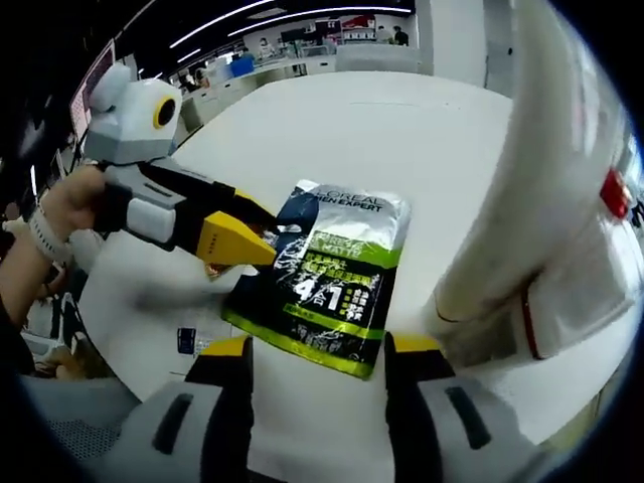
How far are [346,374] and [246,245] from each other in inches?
3.87

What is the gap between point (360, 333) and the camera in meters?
0.12

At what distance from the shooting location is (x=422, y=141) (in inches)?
9.95

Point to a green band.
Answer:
(326,271)

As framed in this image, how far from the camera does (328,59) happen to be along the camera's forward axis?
1.53m

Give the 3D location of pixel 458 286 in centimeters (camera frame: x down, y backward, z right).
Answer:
(1.9, -7.5, 5.9)

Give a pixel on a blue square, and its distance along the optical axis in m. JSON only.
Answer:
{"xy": [186, 340], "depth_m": 0.135}

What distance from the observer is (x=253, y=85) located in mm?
2051

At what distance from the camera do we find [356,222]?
0.588ft

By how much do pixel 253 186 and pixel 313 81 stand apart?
0.66 m

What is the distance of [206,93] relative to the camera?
6.252 ft

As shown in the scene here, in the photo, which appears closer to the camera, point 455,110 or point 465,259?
point 465,259

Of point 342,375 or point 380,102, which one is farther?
point 380,102

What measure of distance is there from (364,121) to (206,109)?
9.217 feet

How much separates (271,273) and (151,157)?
0.14m

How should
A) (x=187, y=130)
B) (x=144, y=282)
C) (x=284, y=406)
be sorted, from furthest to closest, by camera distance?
(x=187, y=130), (x=144, y=282), (x=284, y=406)

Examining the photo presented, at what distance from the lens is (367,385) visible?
103mm

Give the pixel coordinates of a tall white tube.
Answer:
(533, 201)

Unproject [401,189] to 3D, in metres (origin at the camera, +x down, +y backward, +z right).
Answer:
(-0.051, -0.198, 0.083)

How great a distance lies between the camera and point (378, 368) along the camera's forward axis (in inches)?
4.27
